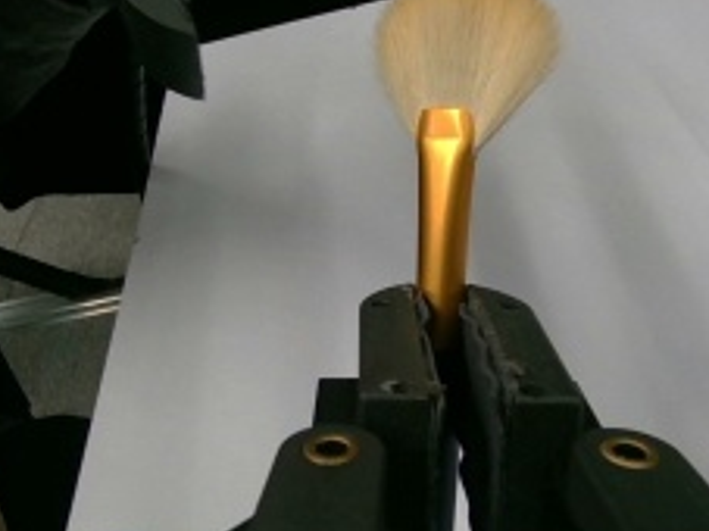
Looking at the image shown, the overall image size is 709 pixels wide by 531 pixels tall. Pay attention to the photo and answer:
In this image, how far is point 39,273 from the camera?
1288 mm

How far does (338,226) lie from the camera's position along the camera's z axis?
31.5cm

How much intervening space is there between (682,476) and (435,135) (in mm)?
47

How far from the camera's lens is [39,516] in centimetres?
34.6

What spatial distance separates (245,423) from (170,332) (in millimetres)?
65

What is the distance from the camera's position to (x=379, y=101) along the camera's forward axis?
385 millimetres

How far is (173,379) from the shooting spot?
10.65 inches

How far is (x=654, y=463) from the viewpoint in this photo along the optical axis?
0.062 metres

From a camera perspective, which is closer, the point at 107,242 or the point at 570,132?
the point at 570,132

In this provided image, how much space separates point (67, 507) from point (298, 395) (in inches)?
7.16

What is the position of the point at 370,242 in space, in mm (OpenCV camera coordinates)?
(7, -10, 302)

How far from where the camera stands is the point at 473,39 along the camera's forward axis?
8.6 centimetres

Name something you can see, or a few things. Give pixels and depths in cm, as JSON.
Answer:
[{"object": "brush", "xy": [445, 182], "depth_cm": 8.5}]

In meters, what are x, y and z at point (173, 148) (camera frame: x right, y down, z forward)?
(-0.105, -0.068, 0.401)

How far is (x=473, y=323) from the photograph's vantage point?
0.291 feet

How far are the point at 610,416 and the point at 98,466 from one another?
0.180 m

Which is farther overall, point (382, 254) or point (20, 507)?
point (20, 507)

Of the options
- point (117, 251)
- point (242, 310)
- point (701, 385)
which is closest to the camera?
point (701, 385)
